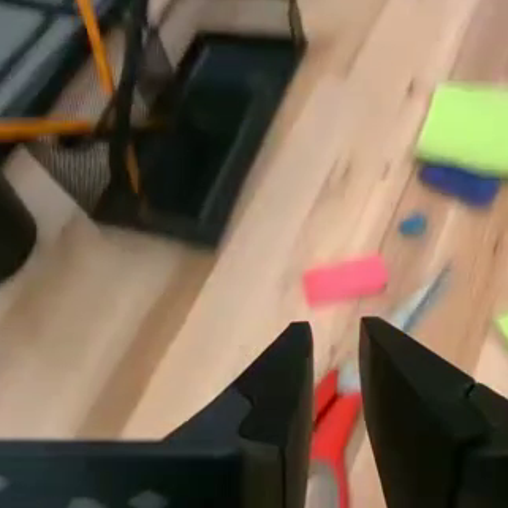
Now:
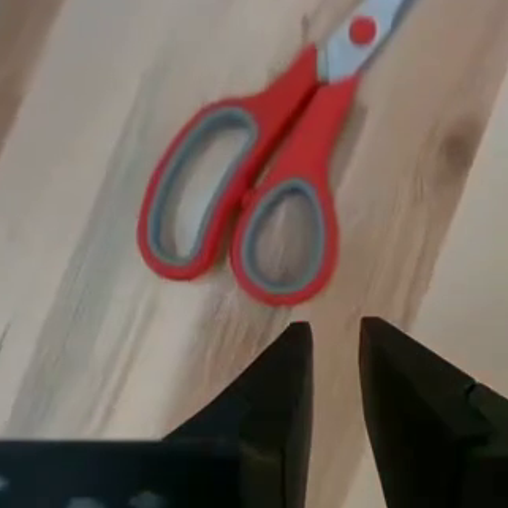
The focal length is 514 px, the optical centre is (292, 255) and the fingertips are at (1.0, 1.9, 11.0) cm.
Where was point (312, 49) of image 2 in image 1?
[335, 370]
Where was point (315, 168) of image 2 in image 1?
[333, 456]
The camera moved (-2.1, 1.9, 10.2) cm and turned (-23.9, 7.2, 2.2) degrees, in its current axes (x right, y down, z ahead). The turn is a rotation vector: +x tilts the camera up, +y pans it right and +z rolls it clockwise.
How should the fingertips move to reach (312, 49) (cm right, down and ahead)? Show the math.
Same point in image 1: (335, 370)
Lens distortion: small
Corrected for the turn = (335, 370) rotated by (23.9, -7.2, -2.2) degrees = (270, 152)
Parallax in y = 152 − 49 = 103 px
Pixels from centre = 152 − 255 = -103 px
Depth = (focal length × move down − pixels from centre × move ahead) ÷ parallax = (514 × 1.9 − (-103) × 10.2) ÷ 103 = (976.6 − (-1050.6)) ÷ 103 = 2027.2 ÷ 103 = 19.7 cm
Right of the camera = (x − centre x) × depth ÷ focal length = (312 − 292) × 19.7 ÷ 514 = 0.8 cm
Down from the camera = (y − centre y) × depth ÷ focal length = (49 − 255) × 19.7 ÷ 514 = -7.9 cm
From the fingertips = (right, down, depth) − fingertips = (0.8, -7.9, 19.7) − (1.0, 1.9, 11.0) = (-0.2, -9.8, 8.7) cm
Between the fingers? no
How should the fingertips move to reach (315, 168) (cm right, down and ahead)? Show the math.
Same point in image 1: (333, 456)
Lens distortion: small
Corrected for the turn = (333, 456) rotated by (23.9, -7.2, -2.2) degrees = (270, 231)
Parallax in y = 231 − 168 = 63 px
Pixels from centre = 231 − 255 = -24 px
Depth = (focal length × move down − pixels from centre × move ahead) ÷ parallax = (514 × 1.9 − (-24) × 10.2) ÷ 63 = (976.6 − (-244.8)) ÷ 63 = 1221.4 ÷ 63 = 19.4 cm
Right of the camera = (x − centre x) × depth ÷ focal length = (315 − 292) × 19.4 ÷ 514 = 0.9 cm
Down from the camera = (y − centre y) × depth ÷ focal length = (168 − 255) × 19.4 ÷ 514 = -3.3 cm
From the fingertips = (right, down, depth) − fingertips = (0.9, -3.3, 19.4) − (1.0, 1.9, 11.0) = (-0.1, -5.2, 8.4) cm
Between the fingers? no
